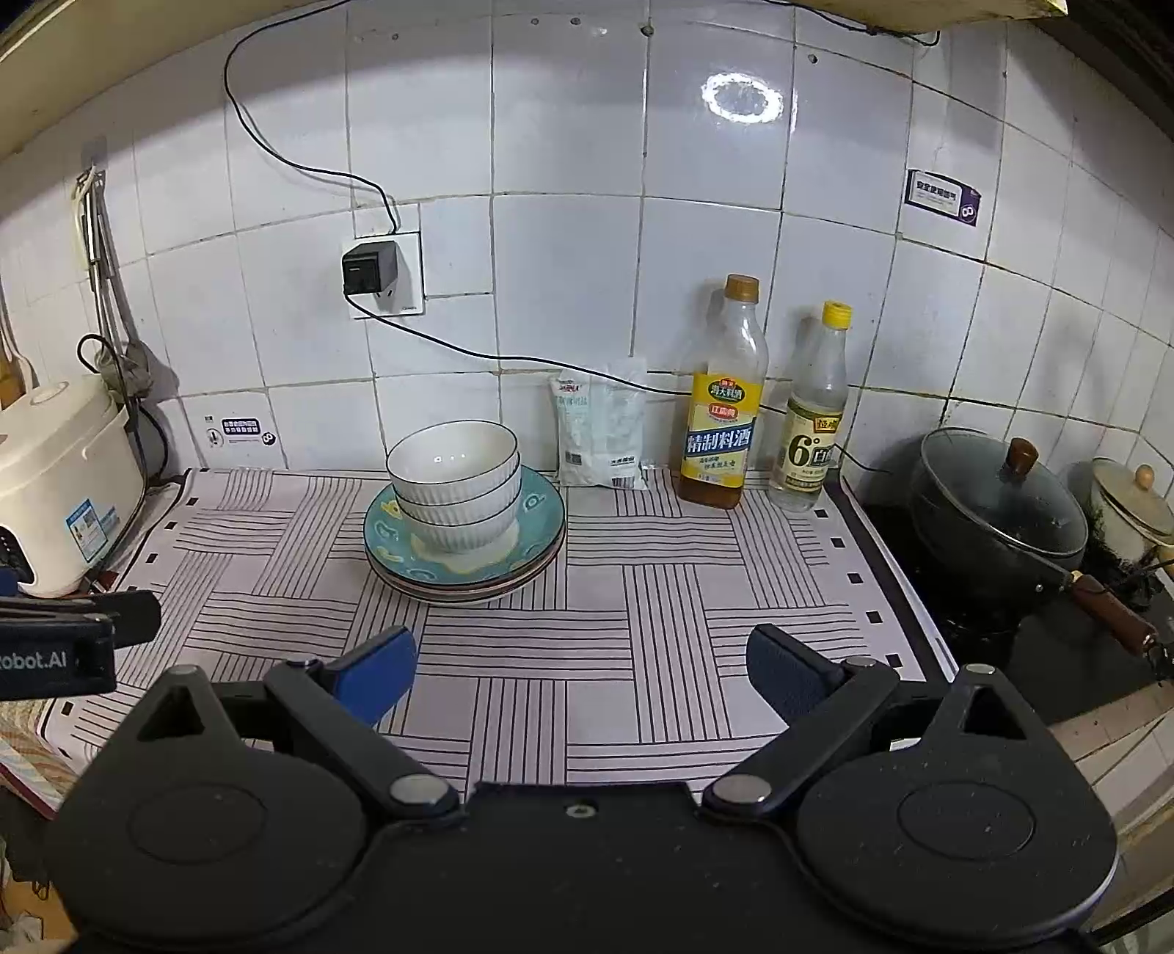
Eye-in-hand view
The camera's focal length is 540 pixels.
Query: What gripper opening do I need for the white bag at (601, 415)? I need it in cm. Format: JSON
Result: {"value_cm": 9.3}
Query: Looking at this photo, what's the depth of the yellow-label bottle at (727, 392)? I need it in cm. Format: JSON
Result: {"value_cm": 53.1}
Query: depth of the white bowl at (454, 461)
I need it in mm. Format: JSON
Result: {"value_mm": 531}
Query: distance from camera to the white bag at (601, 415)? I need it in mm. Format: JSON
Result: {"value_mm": 585}
